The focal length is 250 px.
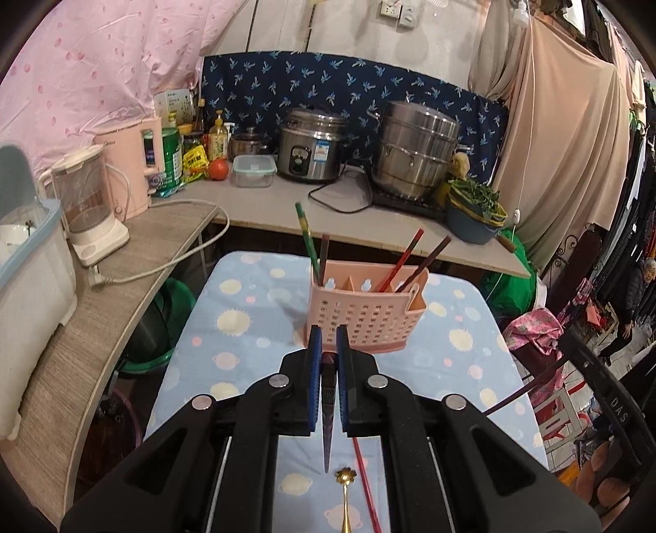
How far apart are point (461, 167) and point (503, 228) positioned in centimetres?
51.2

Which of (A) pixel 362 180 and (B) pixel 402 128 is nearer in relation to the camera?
(B) pixel 402 128

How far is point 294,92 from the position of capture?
895 millimetres

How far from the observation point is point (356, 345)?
0.404 metres

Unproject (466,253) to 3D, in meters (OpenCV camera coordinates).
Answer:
(0.436, -0.040, 0.714)

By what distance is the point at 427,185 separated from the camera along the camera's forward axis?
2.546ft

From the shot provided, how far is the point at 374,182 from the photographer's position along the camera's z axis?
86.5 cm

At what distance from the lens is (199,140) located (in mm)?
792

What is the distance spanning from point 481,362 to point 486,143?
972 mm

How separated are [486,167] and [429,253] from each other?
2.166 feet

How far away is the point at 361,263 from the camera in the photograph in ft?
1.245

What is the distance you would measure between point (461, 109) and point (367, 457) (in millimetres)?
1282

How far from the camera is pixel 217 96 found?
89.2 cm

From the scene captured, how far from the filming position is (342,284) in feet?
1.293

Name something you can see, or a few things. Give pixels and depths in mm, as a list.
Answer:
- grey L-shaped counter (287, 204): 726 mm
- desk (254, 328): 423 mm
- rice cooker (314, 149): 783 mm

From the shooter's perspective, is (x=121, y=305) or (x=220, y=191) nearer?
(x=121, y=305)

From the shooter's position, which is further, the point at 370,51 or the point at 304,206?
the point at 370,51

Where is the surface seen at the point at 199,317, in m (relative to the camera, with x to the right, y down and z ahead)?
(-0.239, 0.096, 0.415)
